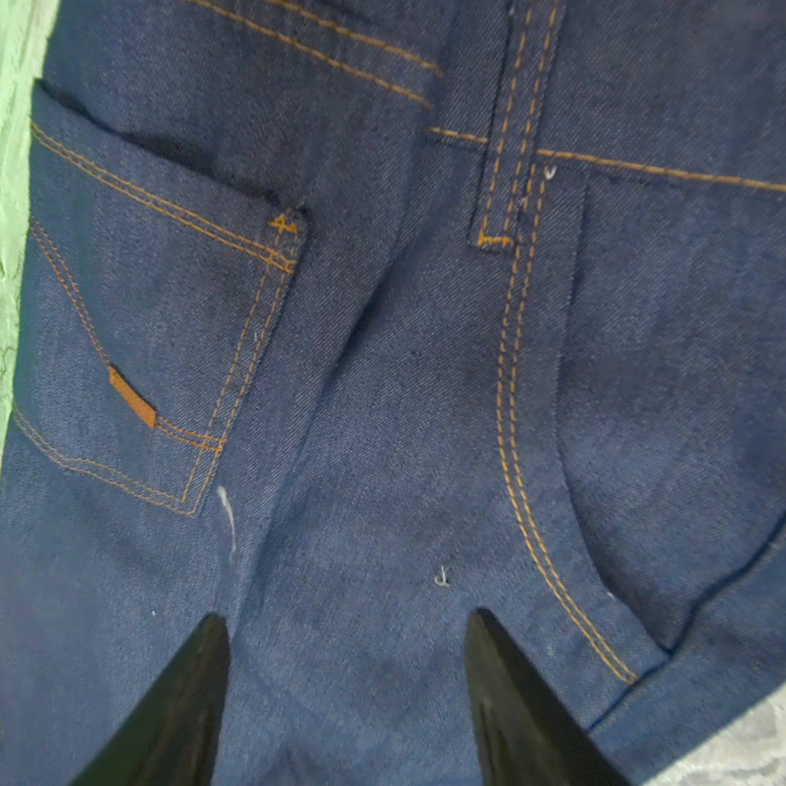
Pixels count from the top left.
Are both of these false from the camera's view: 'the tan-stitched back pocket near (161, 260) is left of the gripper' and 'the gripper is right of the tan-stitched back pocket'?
no
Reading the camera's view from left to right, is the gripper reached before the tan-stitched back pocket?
no
